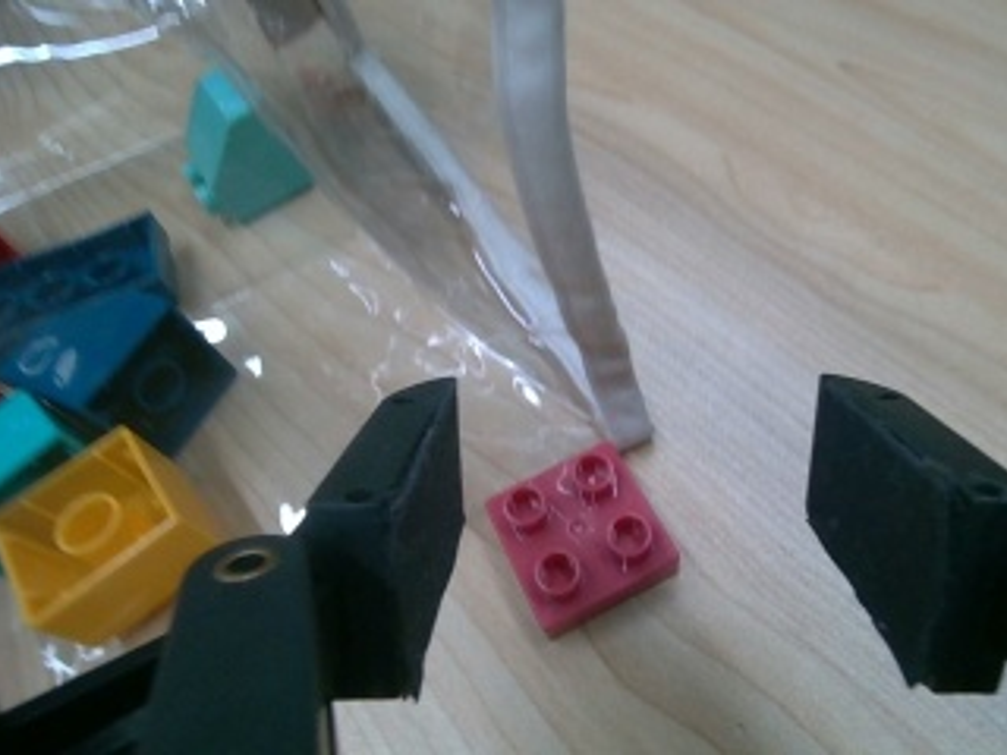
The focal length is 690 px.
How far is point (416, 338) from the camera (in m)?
0.19
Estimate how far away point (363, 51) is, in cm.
26.1
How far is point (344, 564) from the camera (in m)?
0.07
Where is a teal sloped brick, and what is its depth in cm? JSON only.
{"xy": [234, 149], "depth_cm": 20.4}
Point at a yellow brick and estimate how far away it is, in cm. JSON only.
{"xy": [83, 536], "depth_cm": 14.4}
